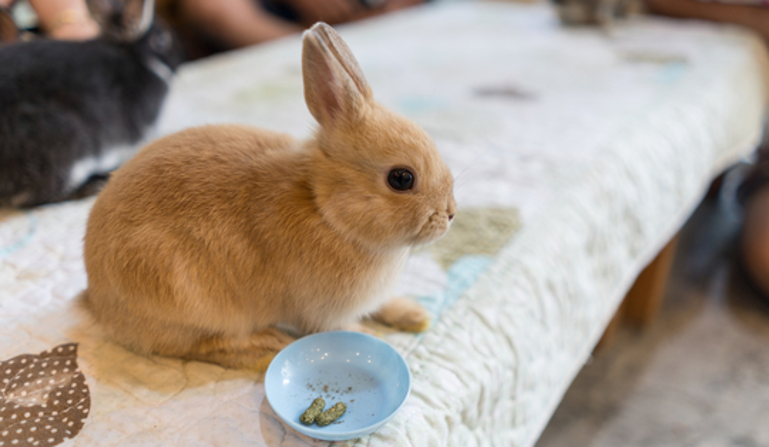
> the blue ceramic bowl located at 338,382 how wide
Roughly is fine. Tell me briefly.
The width of the blue ceramic bowl located at 338,382 is 8 cm.
> What is the longest measurement of the tan rabbit located at 268,225? Roughly is fine. Tell me briefly.
Physically, the tan rabbit located at 268,225 is about 22 cm in length.
> I need the width of the tan rabbit located at 268,225. Roughly is fine. Tell me briefly.
The real-world width of the tan rabbit located at 268,225 is close to 13 cm.
